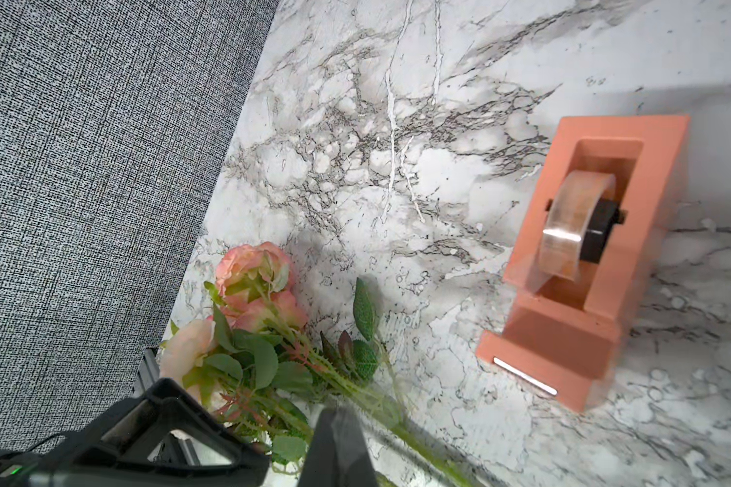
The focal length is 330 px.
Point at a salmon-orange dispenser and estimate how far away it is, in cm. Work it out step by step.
Position in the image: (611, 182)
Opposite edges: (536, 385), (635, 116)
Apparent size = √((635 - 536)² + (385 - 116)²) = 287 px
Real size ≈ 11.2 cm
Depth = focal length · real size / apparent size = 330 · 11.2 / 287 = 12.9 cm
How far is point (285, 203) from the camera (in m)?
0.42
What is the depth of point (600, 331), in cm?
14.4
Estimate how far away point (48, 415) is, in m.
0.56
